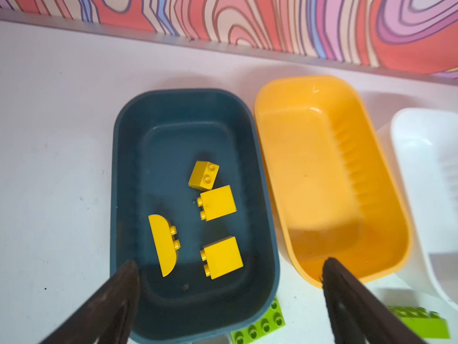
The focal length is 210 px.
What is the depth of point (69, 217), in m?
0.264
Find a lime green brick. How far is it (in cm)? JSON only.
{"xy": [271, 322], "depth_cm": 24.6}
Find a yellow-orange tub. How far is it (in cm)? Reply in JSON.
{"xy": [341, 208], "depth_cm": 31.6}
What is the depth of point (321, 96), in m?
0.335
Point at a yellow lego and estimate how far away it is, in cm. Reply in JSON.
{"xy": [220, 253], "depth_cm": 24.4}
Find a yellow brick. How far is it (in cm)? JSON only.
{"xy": [216, 200], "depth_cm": 26.1}
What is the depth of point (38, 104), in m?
0.301
